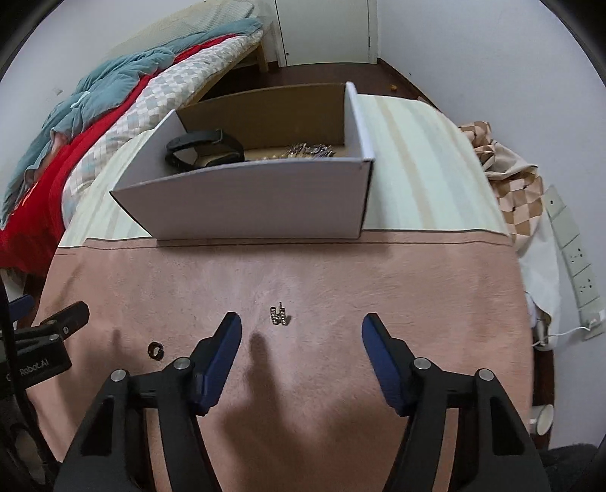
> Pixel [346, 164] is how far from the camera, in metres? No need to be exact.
0.10
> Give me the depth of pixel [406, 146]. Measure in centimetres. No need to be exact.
21
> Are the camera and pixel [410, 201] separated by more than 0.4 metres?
no
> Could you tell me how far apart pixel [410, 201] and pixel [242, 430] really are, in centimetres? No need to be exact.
21
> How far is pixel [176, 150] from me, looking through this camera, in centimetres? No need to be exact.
17
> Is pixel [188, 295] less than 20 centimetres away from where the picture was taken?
yes
